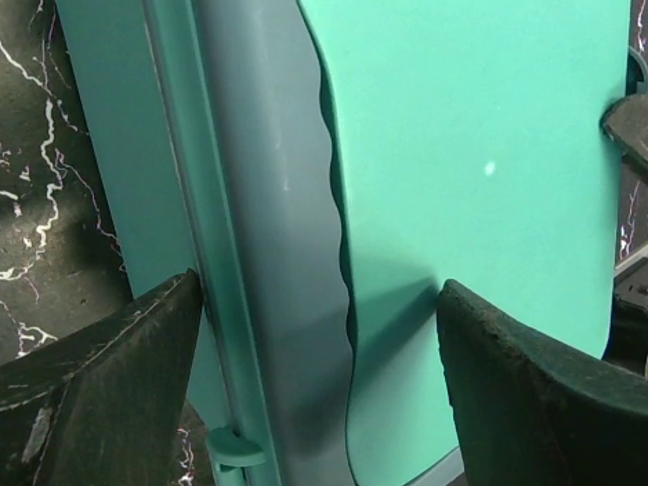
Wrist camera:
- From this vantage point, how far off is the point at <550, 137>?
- About 16.5 centimetres.
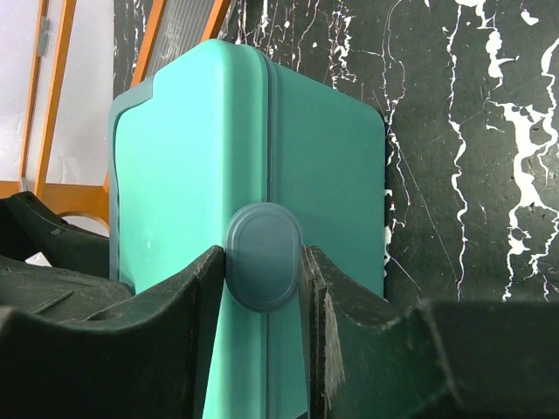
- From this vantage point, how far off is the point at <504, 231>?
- About 20.5 centimetres.
